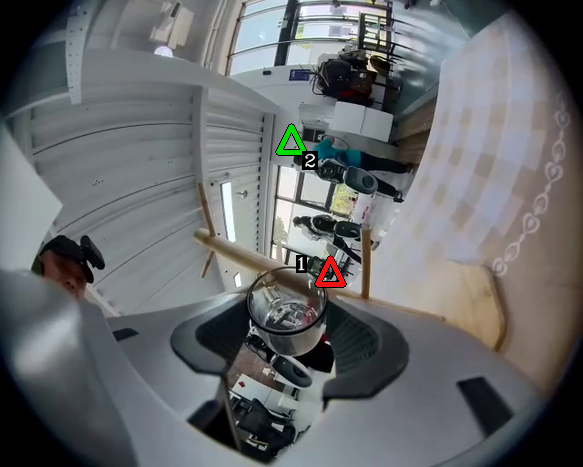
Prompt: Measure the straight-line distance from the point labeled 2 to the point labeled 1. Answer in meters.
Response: I get 3.63 m.

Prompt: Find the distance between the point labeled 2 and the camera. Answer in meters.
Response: Looks like 2.88 m.

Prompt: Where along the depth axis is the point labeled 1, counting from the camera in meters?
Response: Roughly 3.80 m from the viewpoint.

